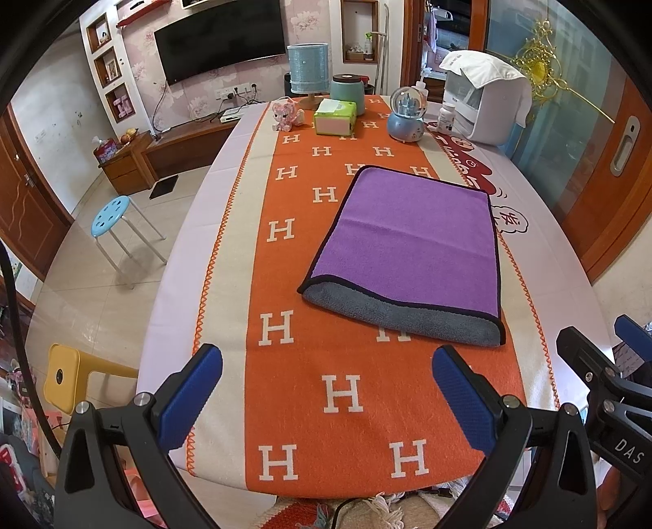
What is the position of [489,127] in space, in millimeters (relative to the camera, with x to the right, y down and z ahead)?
(500, -448, 538)

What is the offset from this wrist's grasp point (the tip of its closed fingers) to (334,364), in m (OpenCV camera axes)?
(0.012, 0.073, 0.158)

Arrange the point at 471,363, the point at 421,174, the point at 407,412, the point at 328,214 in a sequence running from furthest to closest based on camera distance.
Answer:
the point at 421,174
the point at 328,214
the point at 471,363
the point at 407,412

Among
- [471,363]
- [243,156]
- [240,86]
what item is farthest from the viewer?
[240,86]

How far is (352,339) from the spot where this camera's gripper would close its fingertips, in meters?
0.18

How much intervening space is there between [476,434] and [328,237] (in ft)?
1.16

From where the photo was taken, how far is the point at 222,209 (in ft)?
1.50

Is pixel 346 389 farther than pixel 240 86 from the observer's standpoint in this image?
No

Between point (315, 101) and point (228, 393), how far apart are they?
89.8cm

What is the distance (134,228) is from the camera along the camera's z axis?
3.520 feet

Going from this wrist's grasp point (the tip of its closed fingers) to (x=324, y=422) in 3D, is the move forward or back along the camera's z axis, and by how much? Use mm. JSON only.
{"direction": "forward", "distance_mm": 120}

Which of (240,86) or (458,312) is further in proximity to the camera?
(240,86)

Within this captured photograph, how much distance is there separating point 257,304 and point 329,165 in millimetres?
351

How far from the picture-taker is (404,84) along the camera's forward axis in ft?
4.20

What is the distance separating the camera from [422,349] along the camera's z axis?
0.958 feet

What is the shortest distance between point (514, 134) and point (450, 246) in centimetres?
58.5

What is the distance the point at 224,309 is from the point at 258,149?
1.499 feet

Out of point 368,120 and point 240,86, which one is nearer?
point 368,120

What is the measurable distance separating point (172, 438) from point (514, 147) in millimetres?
962

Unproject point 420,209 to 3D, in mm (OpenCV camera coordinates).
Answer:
(175, -121, 422)

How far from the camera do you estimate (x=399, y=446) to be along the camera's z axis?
228 millimetres

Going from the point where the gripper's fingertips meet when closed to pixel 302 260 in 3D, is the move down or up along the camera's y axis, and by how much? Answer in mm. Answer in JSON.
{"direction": "up", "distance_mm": 57}

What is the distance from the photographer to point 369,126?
25.05 inches

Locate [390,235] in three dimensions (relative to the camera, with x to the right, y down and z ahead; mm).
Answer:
(106, -64, 390)

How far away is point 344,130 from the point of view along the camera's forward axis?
0.58m

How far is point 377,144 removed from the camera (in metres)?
0.57

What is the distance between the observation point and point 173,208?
164.5 centimetres
